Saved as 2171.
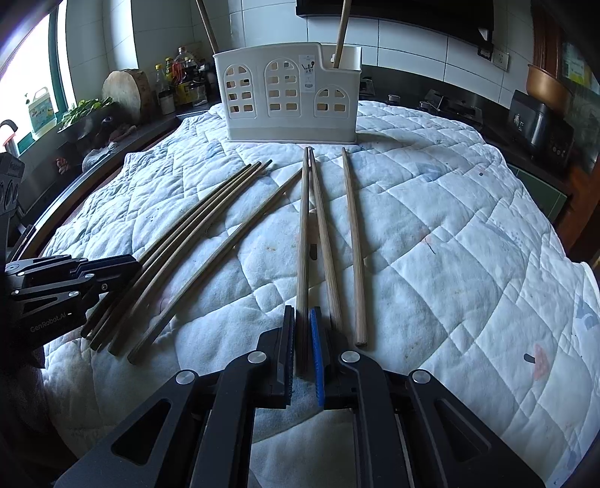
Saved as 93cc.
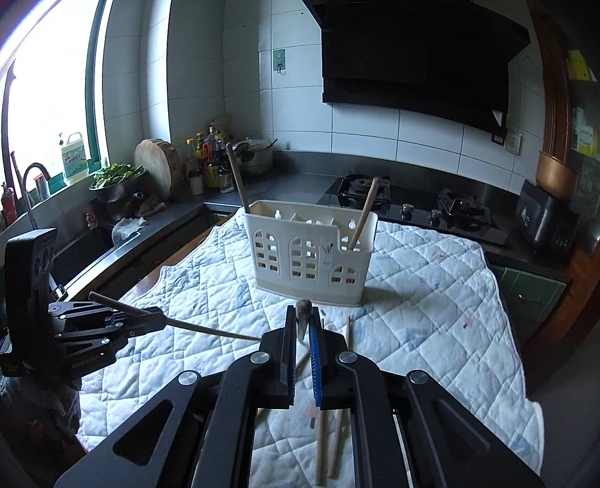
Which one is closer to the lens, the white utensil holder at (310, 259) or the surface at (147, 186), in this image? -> white utensil holder at (310, 259)
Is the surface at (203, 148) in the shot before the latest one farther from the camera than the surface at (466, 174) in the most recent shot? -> no
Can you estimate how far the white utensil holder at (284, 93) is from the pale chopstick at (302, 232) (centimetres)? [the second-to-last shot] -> 20.2
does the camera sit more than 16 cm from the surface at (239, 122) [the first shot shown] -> yes
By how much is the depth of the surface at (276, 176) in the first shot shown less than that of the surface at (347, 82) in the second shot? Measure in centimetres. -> 58.3
